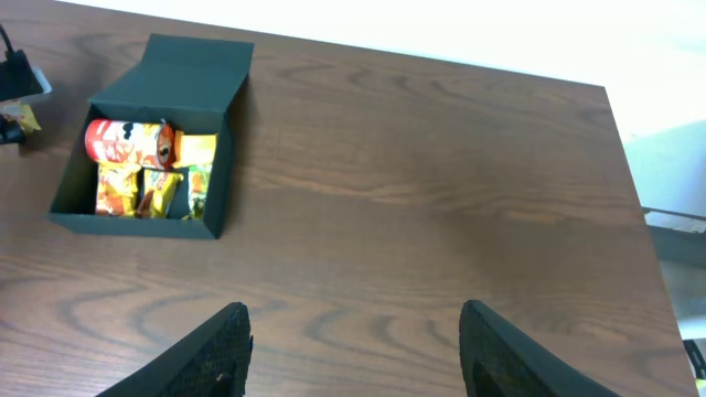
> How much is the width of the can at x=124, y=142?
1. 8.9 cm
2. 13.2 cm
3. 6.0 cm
3
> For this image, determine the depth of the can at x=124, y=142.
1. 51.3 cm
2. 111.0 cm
1
